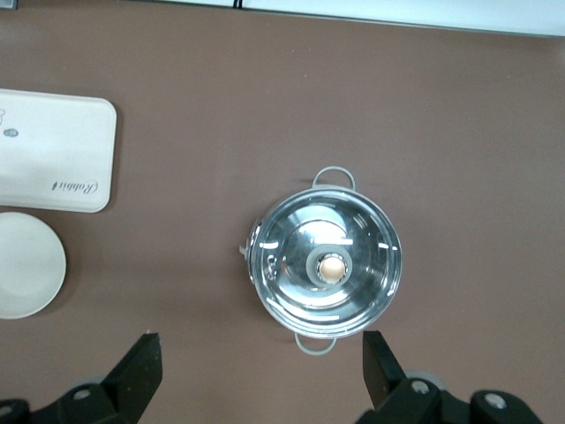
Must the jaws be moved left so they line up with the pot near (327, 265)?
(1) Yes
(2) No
2
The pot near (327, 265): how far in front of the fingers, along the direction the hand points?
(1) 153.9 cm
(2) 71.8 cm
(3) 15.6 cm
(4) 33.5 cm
4
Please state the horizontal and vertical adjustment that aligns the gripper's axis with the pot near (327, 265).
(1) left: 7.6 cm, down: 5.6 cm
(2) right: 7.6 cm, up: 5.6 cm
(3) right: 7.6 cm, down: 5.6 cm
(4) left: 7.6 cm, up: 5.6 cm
3
